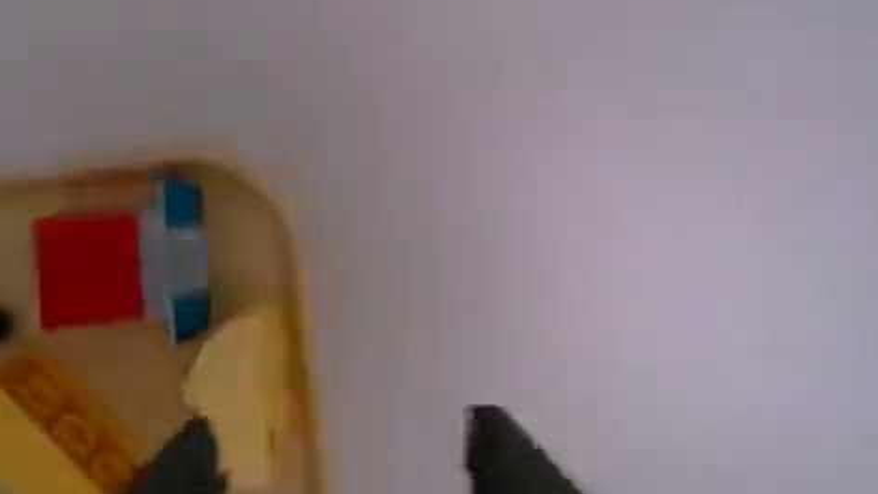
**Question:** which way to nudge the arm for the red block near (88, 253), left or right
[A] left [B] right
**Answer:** [A] left

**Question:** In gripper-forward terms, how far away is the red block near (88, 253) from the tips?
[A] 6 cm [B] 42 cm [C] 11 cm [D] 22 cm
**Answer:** [C] 11 cm

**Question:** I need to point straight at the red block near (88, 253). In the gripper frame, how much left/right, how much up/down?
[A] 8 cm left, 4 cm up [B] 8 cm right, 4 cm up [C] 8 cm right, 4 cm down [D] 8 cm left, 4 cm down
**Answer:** [D] 8 cm left, 4 cm down

